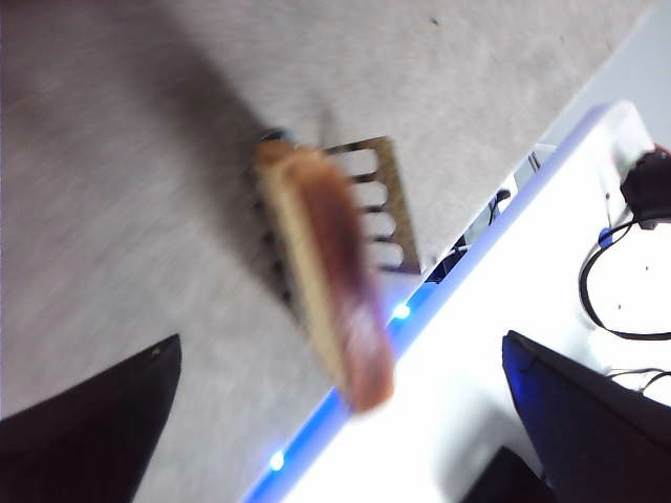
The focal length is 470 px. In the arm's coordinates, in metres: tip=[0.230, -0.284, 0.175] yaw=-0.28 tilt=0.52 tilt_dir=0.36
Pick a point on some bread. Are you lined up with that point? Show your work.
Bread: pixel (325, 283)
Spot straight below the gripper: (225, 290)
Error right in the picture ≈ 0.019 m
Error up in the picture ≈ 0.014 m
Picture right, in the arm's axes = (cos(yaw), sin(yaw)) = (cos(-0.28), sin(-0.28)) = (0.961, -0.276)
Picture up, in the arm's axes = (-sin(yaw), cos(yaw)) = (0.276, 0.961)
Move = error right × picture right + error up × picture up = 0.019 × (0.961, -0.276) + 0.014 × (0.276, 0.961) = (0.022, 0.008) m
Goal = tip + move = (0.230, -0.284) + (0.022, 0.008) = (0.252, -0.276) m
Length of the move = √(0.022² + 0.008²) = 0.023 m
Lined up (within 0.02 m)? 0.023 ≥ 0.02, so no
